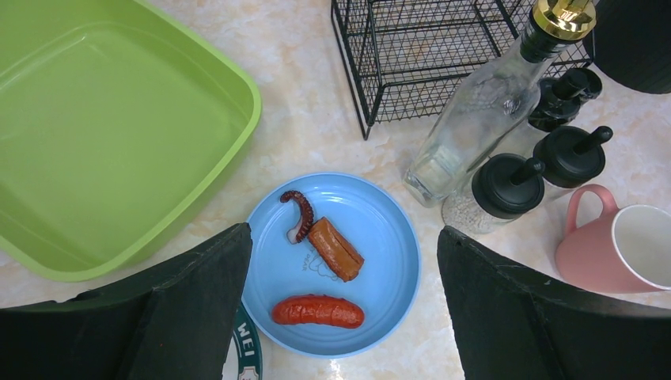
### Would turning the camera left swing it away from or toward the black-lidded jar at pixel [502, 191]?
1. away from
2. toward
1

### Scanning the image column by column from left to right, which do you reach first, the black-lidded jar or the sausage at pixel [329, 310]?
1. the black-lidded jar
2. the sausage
2

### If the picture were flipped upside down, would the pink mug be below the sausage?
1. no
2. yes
2

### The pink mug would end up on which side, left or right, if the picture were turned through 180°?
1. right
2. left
2

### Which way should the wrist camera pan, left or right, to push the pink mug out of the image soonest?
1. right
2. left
2

